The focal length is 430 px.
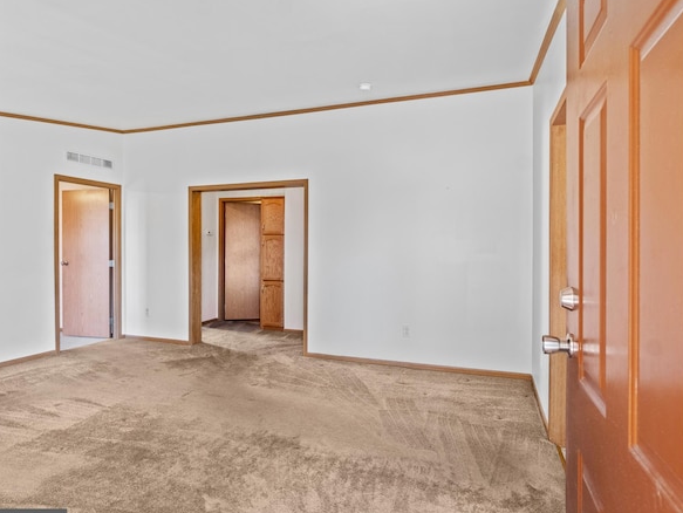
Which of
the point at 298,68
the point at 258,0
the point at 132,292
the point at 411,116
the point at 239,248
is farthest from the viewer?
the point at 239,248

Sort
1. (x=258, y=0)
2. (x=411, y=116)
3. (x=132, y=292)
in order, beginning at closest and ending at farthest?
(x=258, y=0) < (x=411, y=116) < (x=132, y=292)

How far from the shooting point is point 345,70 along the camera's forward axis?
3.59 m

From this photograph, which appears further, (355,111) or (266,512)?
(355,111)

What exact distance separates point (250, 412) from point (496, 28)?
3.18 meters

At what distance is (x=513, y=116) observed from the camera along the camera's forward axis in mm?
3874

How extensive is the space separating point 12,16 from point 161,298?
11.0ft

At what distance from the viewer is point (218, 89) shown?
4.05 metres

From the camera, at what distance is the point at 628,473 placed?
66cm

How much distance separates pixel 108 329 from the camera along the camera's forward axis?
220 inches

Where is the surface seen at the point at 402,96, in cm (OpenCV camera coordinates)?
(60, -157, 420)

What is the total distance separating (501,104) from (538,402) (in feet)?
8.48

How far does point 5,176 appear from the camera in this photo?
14.5 feet

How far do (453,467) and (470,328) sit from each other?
186 centimetres

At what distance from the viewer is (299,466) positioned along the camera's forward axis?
7.79ft

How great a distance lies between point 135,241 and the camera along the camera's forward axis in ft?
18.2

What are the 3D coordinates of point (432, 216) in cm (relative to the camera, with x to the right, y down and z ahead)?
(89, -39, 415)

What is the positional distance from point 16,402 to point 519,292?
4.25 meters

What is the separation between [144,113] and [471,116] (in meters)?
3.47

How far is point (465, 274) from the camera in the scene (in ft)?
13.2

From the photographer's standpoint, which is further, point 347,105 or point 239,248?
point 239,248

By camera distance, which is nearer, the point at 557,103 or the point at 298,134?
the point at 557,103

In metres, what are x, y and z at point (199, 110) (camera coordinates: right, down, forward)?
(-1.53, -1.58, 4.69)
